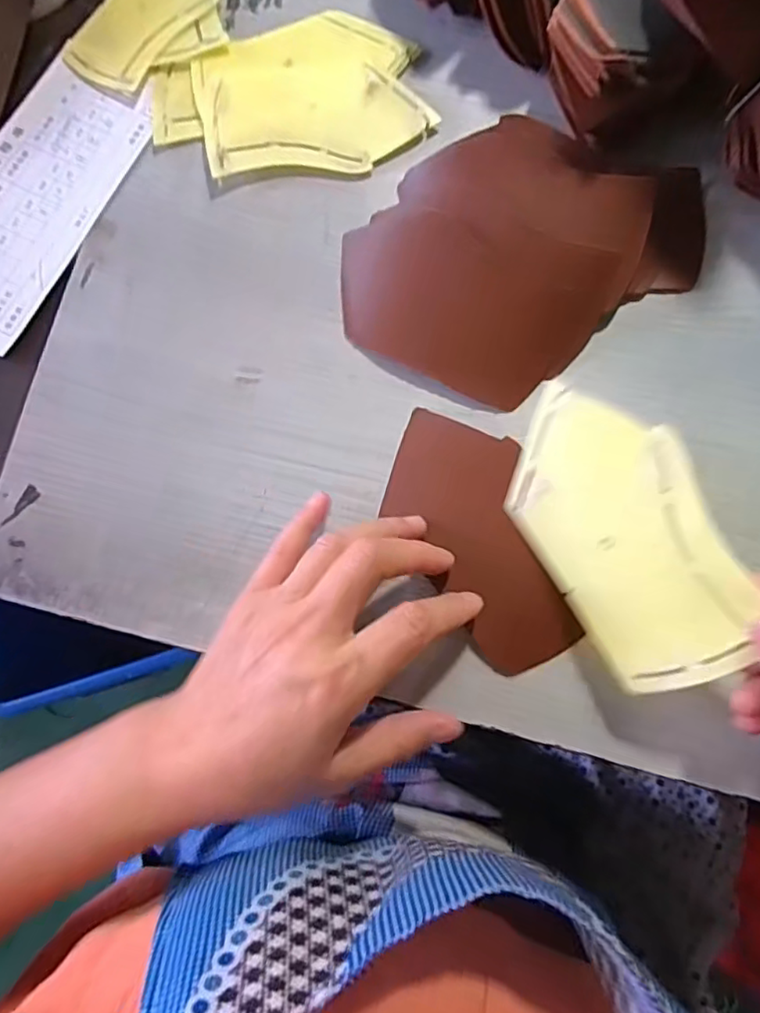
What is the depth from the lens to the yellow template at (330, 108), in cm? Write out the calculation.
Edge pixels: (198, 117), (440, 117)
Real size across the line of sight ≈ 15.1 cm
Size in the image = 440 - 198 = 242 px
Focal length ≈ 600 px
Distance = focal length * real size / size in the image = 600 * 15.1 / 242 = 37.4 cm
